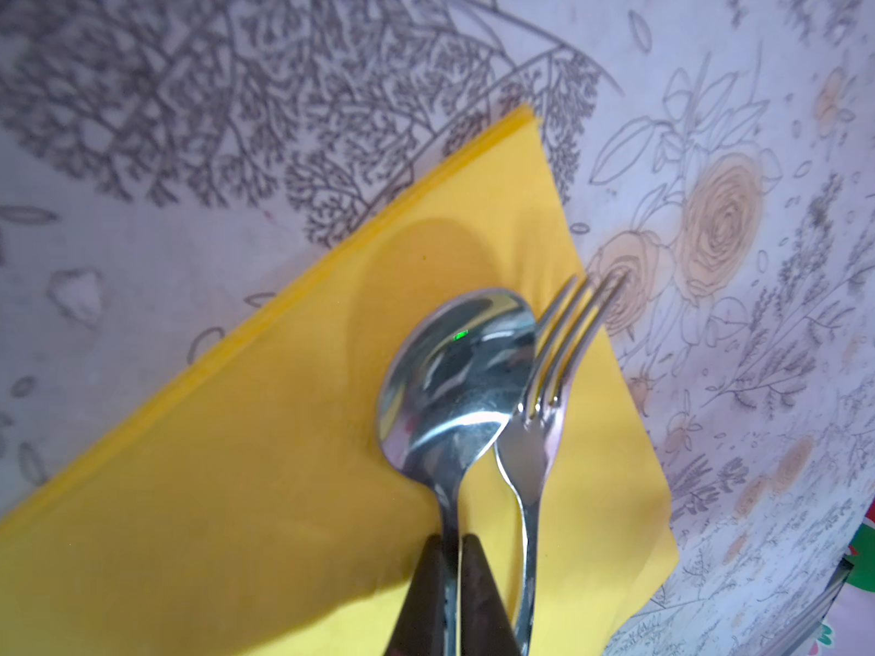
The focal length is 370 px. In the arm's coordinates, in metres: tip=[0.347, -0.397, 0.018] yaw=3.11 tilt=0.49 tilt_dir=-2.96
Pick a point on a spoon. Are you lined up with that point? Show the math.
Spoon: at (435, 435)
Where the gripper would land: (441, 539)
Gap right in the image ≈ -0.006 m
Gap up in the image ≈ 0.038 m
Image right, in the arm's axes = (cos(yaw), sin(yaw)) = (cos(3.11), sin(3.11)) = (-1.000, 0.032)
Image up, in the arm's axes = (-sin(yaw), cos(yaw)) = (-0.032, -1.000)
Move = gap right × image right + gap up × image up = -0.006 × (-1.000, 0.032) + 0.038 × (-0.032, -1.000) = (0.005, -0.038) m
Target = tip + move = (0.347, -0.397) + (0.005, -0.038) = (0.352, -0.435) m
Length of the move = √(0.005² + (-0.038)²) = 0.038 m
Lined up (within 0.02 m)? 0.038 ≥ 0.02, so no
